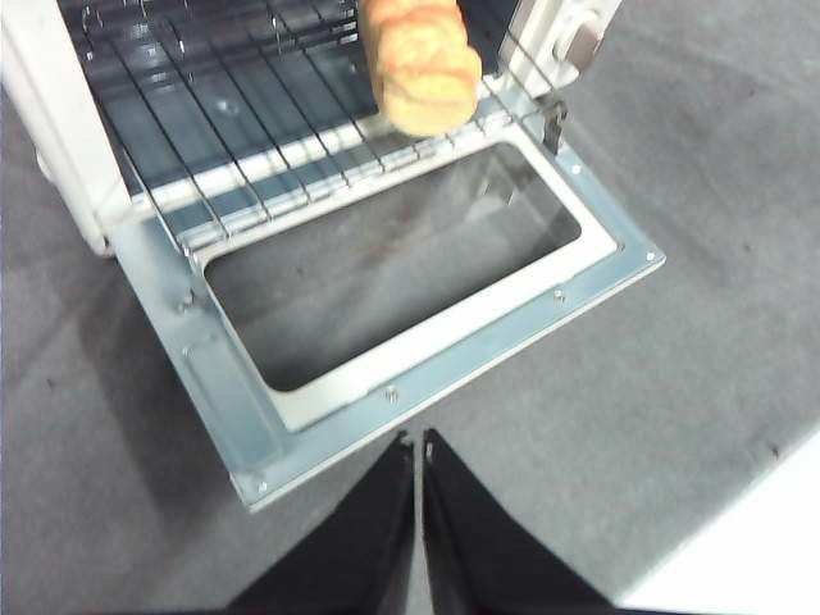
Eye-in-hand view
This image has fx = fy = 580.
(1) What is the separation between the fingertips and the oven in millimeters?
Solution: I estimate 254 mm.
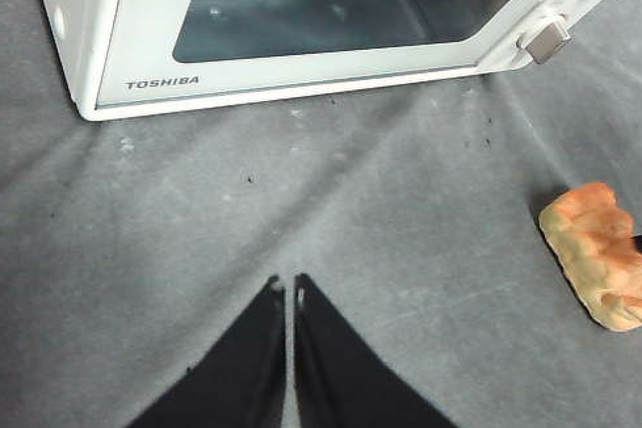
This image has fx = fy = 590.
(2) What is the separation between the fingertips and the bread in millimeters?
Solution: I estimate 352 mm.
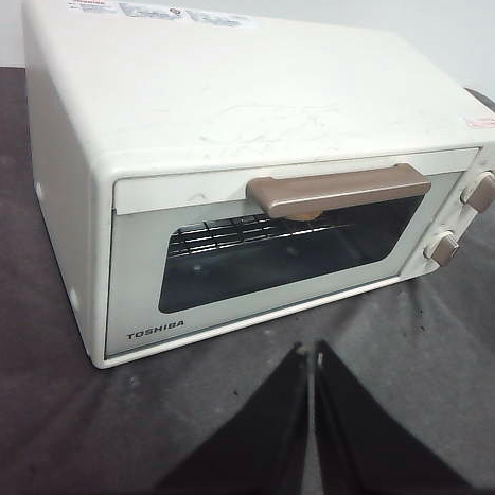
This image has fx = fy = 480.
(3) What is the separation between the fingertips and the knob near (x=484, y=190) in millimeters?
Solution: I estimate 345 mm.
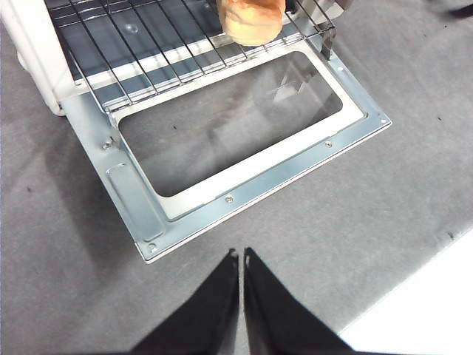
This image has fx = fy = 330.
(4) What is the separation between the fingertips and the bread in millimeters?
Solution: I estimate 239 mm.
